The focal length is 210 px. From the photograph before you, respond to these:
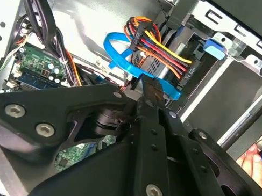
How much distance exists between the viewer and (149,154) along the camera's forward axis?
79mm

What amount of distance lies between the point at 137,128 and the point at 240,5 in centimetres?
10.6

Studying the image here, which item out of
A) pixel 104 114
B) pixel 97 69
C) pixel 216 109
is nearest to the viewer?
pixel 104 114

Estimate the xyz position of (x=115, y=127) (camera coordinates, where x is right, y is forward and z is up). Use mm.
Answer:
(-8, 118, -16)

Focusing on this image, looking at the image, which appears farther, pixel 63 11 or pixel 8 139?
pixel 63 11

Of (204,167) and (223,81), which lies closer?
(204,167)

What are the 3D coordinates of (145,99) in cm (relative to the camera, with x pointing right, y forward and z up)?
(0.8, 12.8, -0.1)

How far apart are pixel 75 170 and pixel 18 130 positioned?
2.2 centimetres

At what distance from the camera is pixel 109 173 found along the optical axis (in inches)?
2.89

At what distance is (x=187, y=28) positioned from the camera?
18.3 centimetres

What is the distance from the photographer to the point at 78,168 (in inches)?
2.75

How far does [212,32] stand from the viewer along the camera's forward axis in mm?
160

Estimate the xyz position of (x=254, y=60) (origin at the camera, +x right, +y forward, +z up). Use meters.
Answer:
(0.100, 0.170, 0.030)

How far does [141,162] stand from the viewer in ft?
0.241

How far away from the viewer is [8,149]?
0.227ft

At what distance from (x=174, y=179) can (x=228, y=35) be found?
123mm

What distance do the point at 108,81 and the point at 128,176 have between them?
0.245 meters

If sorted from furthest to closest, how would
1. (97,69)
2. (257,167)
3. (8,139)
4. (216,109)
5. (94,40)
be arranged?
1. (257,167)
2. (94,40)
3. (97,69)
4. (216,109)
5. (8,139)

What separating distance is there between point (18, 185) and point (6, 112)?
0.024m

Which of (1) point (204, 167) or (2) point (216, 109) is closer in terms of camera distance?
(1) point (204, 167)

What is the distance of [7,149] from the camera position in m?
0.069

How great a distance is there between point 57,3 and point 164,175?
286mm

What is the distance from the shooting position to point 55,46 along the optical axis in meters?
0.242
